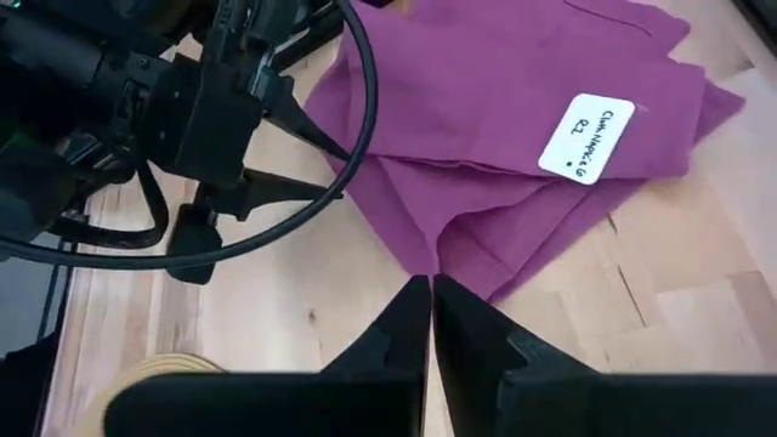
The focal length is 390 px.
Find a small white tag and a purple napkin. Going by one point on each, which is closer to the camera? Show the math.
Small white tag: pixel (589, 131), depth ≈ 23.2 cm
Purple napkin: pixel (476, 220), depth ≈ 25.7 cm
Comparison: 23.2 < 25.7
Answer: small white tag
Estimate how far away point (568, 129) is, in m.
0.240
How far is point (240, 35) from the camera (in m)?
0.204
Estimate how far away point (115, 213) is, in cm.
51.6
